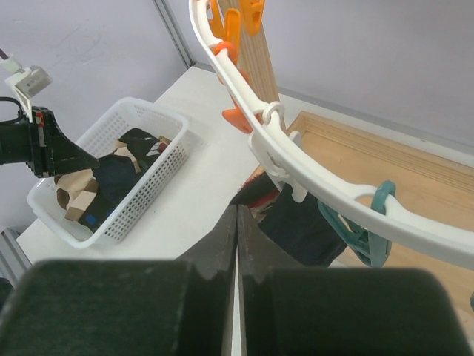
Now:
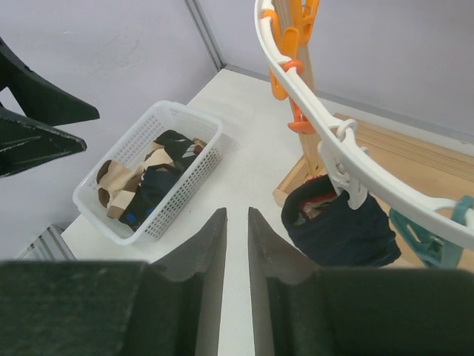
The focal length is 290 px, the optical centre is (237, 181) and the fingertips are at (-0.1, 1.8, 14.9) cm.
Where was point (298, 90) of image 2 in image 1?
[224, 73]
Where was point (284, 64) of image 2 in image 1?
[215, 46]
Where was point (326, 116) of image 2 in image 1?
[254, 101]
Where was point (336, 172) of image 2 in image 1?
[272, 166]
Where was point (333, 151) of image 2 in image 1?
[260, 139]
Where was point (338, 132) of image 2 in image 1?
[263, 117]
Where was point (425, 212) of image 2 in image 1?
[345, 201]
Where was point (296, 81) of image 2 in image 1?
[226, 64]
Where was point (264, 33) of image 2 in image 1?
[198, 16]
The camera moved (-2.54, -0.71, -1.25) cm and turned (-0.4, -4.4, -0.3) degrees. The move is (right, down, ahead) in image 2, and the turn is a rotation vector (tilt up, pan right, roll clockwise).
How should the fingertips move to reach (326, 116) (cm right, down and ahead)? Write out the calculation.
Match in image 1: (254, 101)
Lens distortion: small
Corrected for the turn = (254, 101) rotated by (0.4, 4.4, 0.3) degrees = (277, 98)
Parallax in x = 277 − 326 = -49 px
Pixels from centre = 277 − 237 = 40 px
Depth = (focal length × move right − pixels from centre × move ahead) / parallax = (290 × (-2.54) − 40 × (-1.25)) / (-49) = (-736.6 − (-50)) / (-49) = -686.6 / (-49) = 14.0 cm
Right of the camera = (x − centre x) × depth / focal length = (326 − 237) × 14.0 / 290 = 4.3 cm
Down from the camera = (y − centre y) × depth / focal length = (116 − 181) × 14.0 / 290 = -3.1 cm
Offset = (right, down, depth) − fingertips = (4.3, -3.1, 14.0) − (-0.1, 1.8, 14.9) = (4.4, -4.9, -0.9) cm
Would closing now pinch that exact spot? no
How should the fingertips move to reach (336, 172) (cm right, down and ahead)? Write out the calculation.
Match in image 1: (272, 166)
Lens distortion: small
Corrected for the turn = (272, 166) rotated by (0.4, 4.4, 0.3) degrees = (295, 164)
Parallax in x = 295 − 336 = -41 px
Pixels from centre = 295 − 237 = 58 px
Depth = (focal length × move right − pixels from centre × move ahead) / parallax = (290 × (-2.54) − 58 × (-1.25)) / (-41) = (-736.6 − (-72.5)) / (-41) = -664.1 / (-41) = 16.2 cm
Right of the camera = (x − centre x) × depth / focal length = (336 − 237) × 16.2 / 290 = 5.5 cm
Down from the camera = (y − centre y) × depth / focal length = (172 − 181) × 16.2 / 290 = -0.5 cm
Offset = (right, down, depth) − fingertips = (5.5, -0.5, 16.2) − (-0.1, 1.8, 14.9) = (5.6, -2.3, 1.3) cm
Would closing now pinch that exact spot? no
